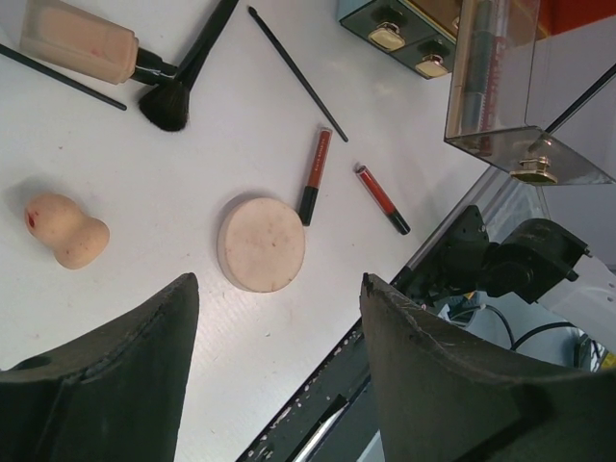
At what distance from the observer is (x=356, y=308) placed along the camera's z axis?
467 mm

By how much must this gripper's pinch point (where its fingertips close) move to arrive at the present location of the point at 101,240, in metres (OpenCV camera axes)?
(-0.129, -0.012, 0.122)

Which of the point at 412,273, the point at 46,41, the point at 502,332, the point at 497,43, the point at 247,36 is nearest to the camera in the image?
the point at 46,41

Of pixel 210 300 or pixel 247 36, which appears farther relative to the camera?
pixel 247 36

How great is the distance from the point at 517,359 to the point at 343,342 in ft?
1.278

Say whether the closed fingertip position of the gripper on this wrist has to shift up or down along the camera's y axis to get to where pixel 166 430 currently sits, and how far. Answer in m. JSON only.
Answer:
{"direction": "down", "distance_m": 0.033}

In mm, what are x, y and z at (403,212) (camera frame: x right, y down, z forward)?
(117, -23, 519)

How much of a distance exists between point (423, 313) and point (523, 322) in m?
0.698

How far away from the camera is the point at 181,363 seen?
0.118 m

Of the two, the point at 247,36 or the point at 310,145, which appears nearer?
the point at 247,36

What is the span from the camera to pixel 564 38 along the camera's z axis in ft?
1.375

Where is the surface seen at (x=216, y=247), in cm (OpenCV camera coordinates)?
(-8.1, 1.5, 35.6)

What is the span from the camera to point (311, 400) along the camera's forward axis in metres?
0.423

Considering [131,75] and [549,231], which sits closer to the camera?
[131,75]

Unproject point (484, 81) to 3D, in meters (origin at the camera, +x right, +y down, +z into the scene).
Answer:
(0.134, -0.114, 0.323)

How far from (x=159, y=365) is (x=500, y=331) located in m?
0.671

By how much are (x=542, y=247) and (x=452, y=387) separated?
44.1 centimetres

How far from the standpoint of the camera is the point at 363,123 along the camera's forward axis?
47.4cm

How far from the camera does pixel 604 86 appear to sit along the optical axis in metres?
0.375

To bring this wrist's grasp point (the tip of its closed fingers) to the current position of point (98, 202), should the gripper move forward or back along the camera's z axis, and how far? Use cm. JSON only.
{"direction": "forward", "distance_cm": 14.7}

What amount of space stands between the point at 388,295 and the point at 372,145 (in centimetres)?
38.7

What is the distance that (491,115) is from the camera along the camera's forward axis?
0.339 m

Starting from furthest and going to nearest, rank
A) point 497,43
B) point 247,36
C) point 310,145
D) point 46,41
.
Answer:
point 310,145, point 247,36, point 497,43, point 46,41

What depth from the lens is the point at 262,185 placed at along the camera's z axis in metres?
0.387

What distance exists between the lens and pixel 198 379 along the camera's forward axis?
0.346 metres

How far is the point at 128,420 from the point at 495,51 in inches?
14.45

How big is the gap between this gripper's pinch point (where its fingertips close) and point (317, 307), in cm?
28.7
